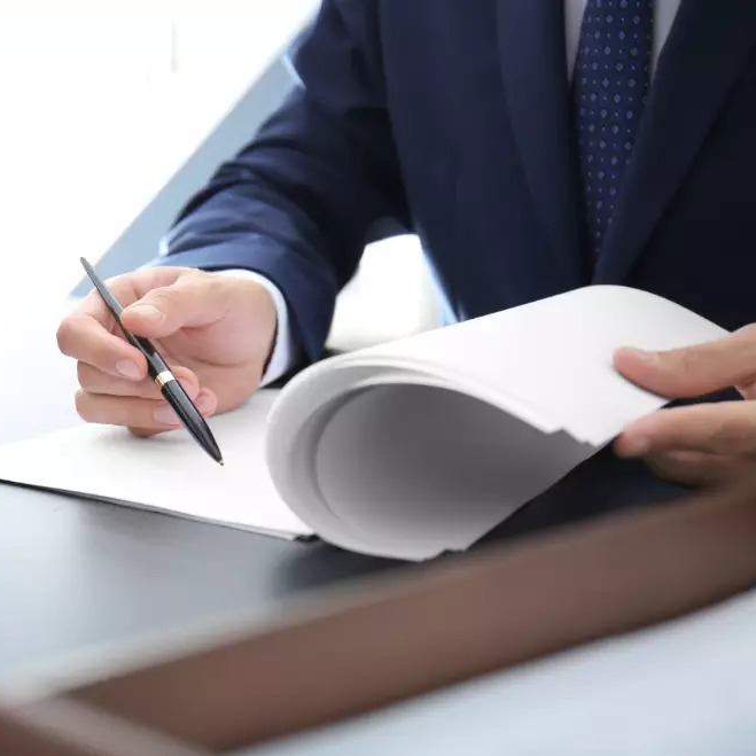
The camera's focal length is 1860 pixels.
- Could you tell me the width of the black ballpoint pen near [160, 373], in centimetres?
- It measures about 1 cm.
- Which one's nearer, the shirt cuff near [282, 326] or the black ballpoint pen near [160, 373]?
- Pretty sure it's the black ballpoint pen.
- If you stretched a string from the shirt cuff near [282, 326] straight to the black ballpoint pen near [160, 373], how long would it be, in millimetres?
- Approximately 174 mm.
